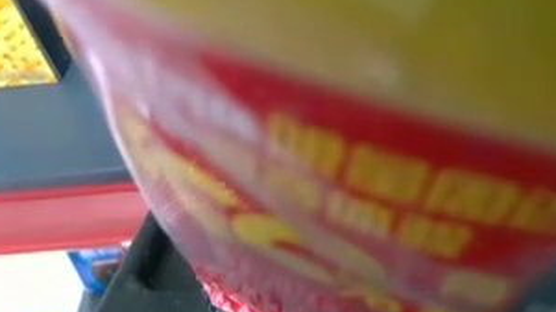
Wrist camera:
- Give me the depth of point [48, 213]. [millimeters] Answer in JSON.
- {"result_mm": 357}
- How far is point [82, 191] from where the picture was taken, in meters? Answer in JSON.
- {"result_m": 0.347}
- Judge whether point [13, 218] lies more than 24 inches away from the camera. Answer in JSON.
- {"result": false}
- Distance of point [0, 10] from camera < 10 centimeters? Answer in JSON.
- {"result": false}
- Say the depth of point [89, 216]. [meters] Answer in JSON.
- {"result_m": 0.356}
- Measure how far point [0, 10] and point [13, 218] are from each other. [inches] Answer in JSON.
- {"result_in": 4.9}
